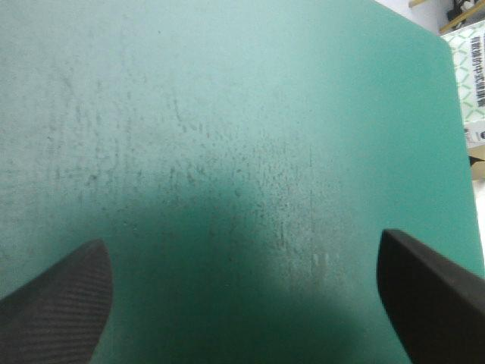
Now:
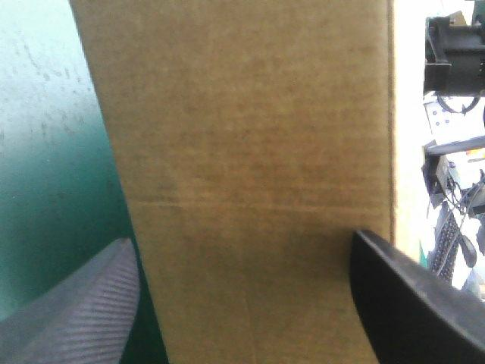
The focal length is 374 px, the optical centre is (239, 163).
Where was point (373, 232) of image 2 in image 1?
on the gripper
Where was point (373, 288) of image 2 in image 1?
on the gripper
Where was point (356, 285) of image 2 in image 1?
on the gripper
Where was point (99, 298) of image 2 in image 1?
on the gripper
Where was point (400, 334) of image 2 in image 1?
on the gripper
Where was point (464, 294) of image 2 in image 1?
on the gripper
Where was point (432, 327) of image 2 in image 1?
on the gripper
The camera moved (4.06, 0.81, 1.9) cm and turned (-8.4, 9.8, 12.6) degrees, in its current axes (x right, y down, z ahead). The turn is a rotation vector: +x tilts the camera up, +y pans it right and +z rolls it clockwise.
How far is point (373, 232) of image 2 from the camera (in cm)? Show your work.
Same point in image 1: it moves with the camera, so can't triangulate
Estimated depth ≈ 11.6 cm
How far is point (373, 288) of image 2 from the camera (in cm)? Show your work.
Same point in image 1: it moves with the camera, so can't triangulate
Estimated depth ≈ 10.1 cm
